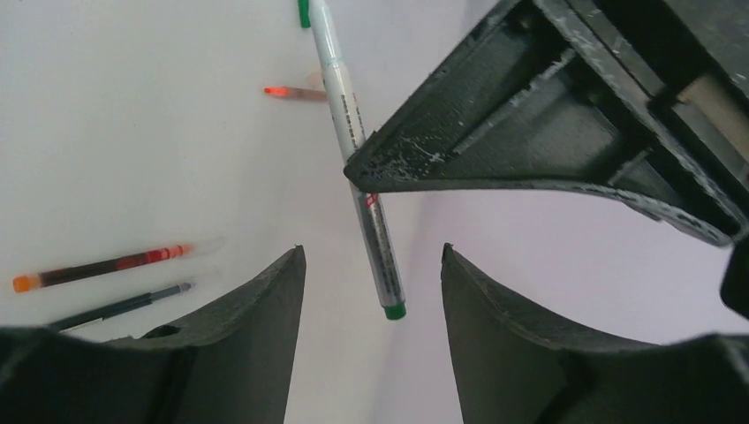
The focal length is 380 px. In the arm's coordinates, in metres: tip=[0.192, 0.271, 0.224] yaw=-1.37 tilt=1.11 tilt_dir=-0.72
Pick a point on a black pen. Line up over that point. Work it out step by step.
Black pen: at (94, 315)
Going straight down, the gripper lands at: (373, 255)
Error right in the picture ≈ -0.024 m
Error up in the picture ≈ -0.091 m
Picture right, in the arm's axes = (cos(yaw), sin(yaw)) = (cos(-1.37), sin(-1.37)) = (0.199, -0.980)
Picture up, in the arm's axes = (-sin(yaw), cos(yaw)) = (0.980, 0.199)
Move = error right * picture right + error up * picture up = -0.024 * (0.199, -0.980) + (-0.091) * (0.980, 0.199) = (-0.094, 0.005) m
Target = tip + move = (0.192, 0.271) + (-0.094, 0.005) = (0.098, 0.276) m
Length of the move = sqrt((-0.094)^2 + 0.005^2) = 0.094 m
Lined up before the move (within 0.02 m)? 0.094 >= 0.02, so no
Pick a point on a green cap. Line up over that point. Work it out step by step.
Green cap: at (394, 311)
Going straight down, the gripper lands at: (373, 255)
Error right in the picture ≈ 0.003 m
Error up in the picture ≈ -0.025 m
Picture right, in the arm's axes = (cos(yaw), sin(yaw)) = (cos(-1.37), sin(-1.37)) = (0.199, -0.980)
Picture up, in the arm's axes = (-sin(yaw), cos(yaw)) = (0.980, 0.199)
Move = error right * picture right + error up * picture up = 0.003 * (0.199, -0.980) + (-0.025) * (0.980, 0.199) = (-0.024, -0.008) m
Target = tip + move = (0.192, 0.271) + (-0.024, -0.008) = (0.168, 0.263) m
Length of the move = sqrt((-0.024)^2 + (-0.008)^2) = 0.025 m
Lined up before the move (within 0.02 m)? 0.025 >= 0.02, so no
